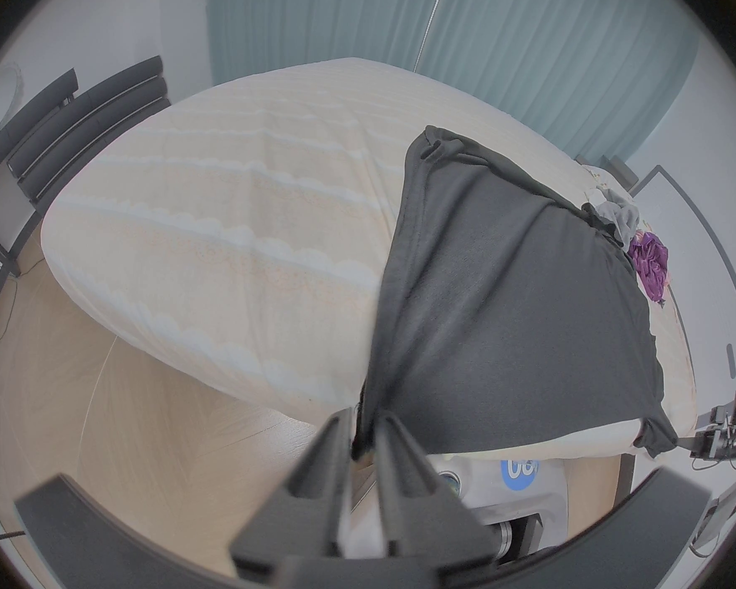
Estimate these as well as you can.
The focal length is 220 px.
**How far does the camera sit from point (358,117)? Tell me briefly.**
It's roughly 28.2 centimeters from the lens.

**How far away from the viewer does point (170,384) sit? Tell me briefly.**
39.1 centimeters from the camera.

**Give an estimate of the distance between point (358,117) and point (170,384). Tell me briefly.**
Somewhere around 69.3 centimeters.

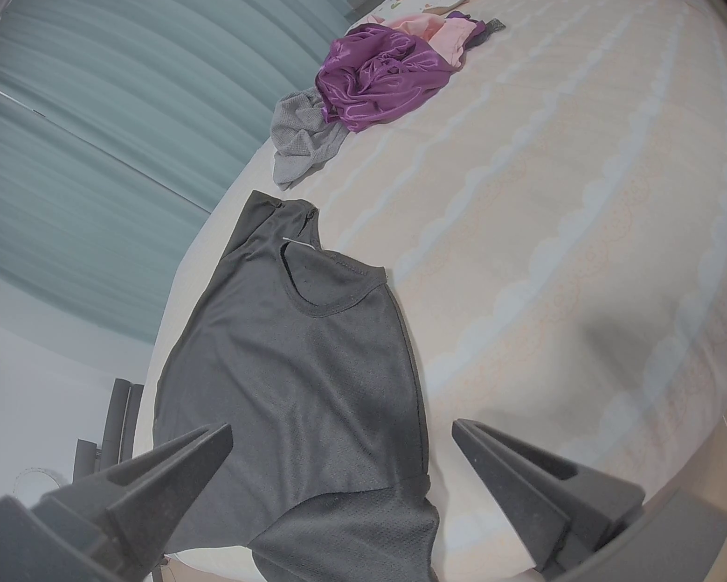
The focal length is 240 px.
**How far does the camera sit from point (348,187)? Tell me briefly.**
It's roughly 27.6 centimeters from the lens.

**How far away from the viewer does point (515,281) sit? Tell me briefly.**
12.4 centimeters from the camera.

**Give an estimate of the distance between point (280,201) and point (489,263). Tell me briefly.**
Somewhere around 34.9 centimeters.

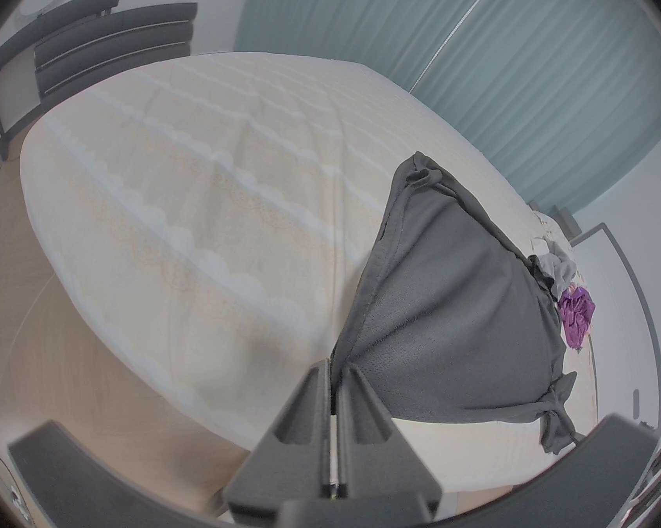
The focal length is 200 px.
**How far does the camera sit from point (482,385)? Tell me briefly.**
It's roughly 15.5 centimeters from the lens.

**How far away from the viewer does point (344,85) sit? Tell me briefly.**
43.2 centimeters from the camera.

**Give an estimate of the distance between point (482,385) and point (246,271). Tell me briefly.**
Somewhere around 24.0 centimeters.

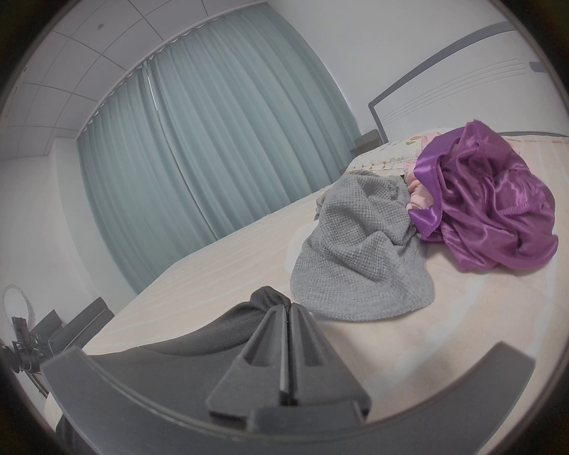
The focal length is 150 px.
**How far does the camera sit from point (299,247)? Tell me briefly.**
It's roughly 24.2 centimeters from the lens.

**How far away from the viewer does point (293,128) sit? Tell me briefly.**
122.8 centimeters from the camera.

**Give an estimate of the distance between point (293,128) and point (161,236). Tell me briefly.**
Somewhere around 175.0 centimeters.

